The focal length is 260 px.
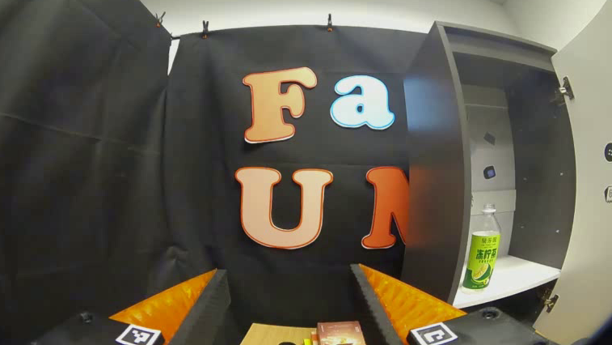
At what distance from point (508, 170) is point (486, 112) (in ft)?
0.753

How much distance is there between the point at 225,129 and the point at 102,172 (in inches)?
19.06

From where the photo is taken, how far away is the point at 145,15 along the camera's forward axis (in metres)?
0.656

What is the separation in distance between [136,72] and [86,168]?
44.1 centimetres

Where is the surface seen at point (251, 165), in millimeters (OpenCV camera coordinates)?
(-194, -26, 896)

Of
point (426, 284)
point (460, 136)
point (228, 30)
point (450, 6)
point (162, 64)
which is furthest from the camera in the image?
point (450, 6)

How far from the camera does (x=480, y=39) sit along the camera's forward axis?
45.1 centimetres

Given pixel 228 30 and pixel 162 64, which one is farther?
pixel 228 30

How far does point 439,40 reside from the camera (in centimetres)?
40.3

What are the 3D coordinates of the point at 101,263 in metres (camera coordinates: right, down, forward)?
(-0.552, 0.301, 0.504)

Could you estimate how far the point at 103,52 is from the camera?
503 millimetres

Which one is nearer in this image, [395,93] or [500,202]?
[500,202]

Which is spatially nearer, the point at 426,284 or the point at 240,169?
the point at 426,284

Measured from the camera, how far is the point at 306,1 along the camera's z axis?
149.9 centimetres

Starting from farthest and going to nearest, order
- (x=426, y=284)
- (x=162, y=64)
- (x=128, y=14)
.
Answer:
(x=162, y=64)
(x=128, y=14)
(x=426, y=284)

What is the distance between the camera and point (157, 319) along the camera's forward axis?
81mm

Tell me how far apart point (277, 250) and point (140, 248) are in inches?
18.69

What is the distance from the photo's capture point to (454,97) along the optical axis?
1.268 ft

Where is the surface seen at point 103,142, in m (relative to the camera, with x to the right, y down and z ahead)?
(-0.580, -0.089, 0.573)

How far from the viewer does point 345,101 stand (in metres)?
0.916

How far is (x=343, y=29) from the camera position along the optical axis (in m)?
0.990

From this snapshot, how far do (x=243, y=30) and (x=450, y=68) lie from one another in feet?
3.233

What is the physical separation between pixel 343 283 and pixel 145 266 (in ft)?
2.225
